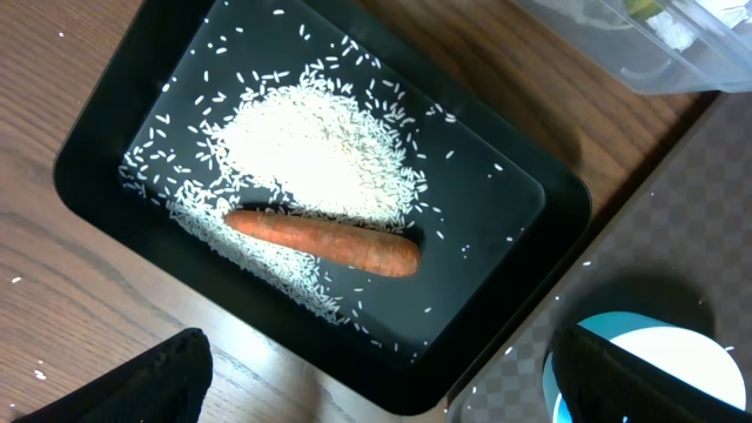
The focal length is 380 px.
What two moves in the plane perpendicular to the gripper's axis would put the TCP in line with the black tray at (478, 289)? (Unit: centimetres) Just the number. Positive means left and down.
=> (-7.1, 9.5)
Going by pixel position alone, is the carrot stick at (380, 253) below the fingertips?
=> no
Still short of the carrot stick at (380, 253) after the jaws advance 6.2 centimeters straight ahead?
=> yes
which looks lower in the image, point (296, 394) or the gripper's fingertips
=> point (296, 394)
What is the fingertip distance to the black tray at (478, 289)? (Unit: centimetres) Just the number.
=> 18.9
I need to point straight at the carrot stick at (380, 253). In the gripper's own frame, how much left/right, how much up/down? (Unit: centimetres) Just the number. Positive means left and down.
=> (-0.1, 5.7)
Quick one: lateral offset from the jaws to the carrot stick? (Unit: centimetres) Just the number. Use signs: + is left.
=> -0.1
